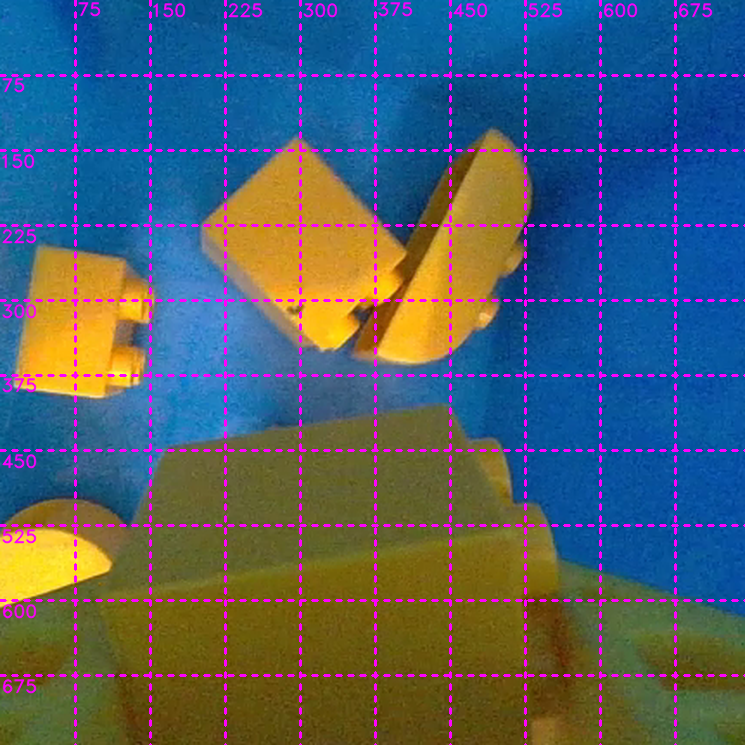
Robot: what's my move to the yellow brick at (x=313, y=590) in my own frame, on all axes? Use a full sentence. Reaching the yellow brick at (x=313, y=590) means the fingers travel 0.4 centimetres to the left, 2.5 centimetres up and 2.3 centimetres back.
